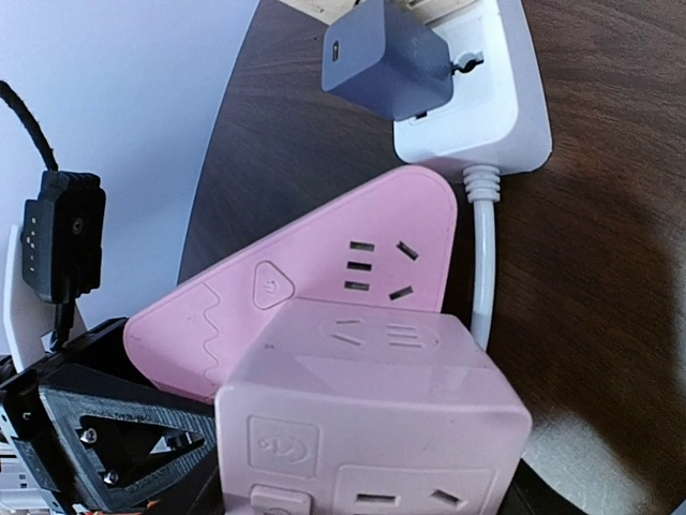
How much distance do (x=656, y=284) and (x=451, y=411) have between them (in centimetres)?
8.1

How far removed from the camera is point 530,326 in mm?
114

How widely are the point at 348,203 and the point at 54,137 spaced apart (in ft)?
1.28

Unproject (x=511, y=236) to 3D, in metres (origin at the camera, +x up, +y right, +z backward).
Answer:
(0.007, 0.059, -0.122)

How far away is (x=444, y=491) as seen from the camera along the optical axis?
0.06 m

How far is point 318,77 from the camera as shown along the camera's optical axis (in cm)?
22.1

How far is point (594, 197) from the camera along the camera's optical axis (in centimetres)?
9.9

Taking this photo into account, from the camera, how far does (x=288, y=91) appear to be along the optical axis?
0.816 ft

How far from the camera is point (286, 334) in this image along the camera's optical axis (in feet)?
0.28

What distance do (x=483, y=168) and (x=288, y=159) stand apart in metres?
0.16

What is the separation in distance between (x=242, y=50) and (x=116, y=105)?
153 mm

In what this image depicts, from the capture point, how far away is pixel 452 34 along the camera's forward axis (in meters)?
0.11

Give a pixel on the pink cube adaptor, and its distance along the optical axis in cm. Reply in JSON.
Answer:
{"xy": [375, 418], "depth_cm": 5.8}

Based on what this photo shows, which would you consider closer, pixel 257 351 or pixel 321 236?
pixel 257 351

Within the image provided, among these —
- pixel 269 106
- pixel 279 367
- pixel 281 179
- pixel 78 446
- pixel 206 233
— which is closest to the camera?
pixel 279 367

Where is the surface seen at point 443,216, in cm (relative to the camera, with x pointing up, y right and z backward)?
(1.2, 2.9, -10.9)

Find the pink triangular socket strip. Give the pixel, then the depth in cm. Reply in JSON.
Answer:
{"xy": [322, 268], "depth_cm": 11.3}

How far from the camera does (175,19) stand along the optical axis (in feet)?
1.02

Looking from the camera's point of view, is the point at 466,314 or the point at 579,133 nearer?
the point at 579,133
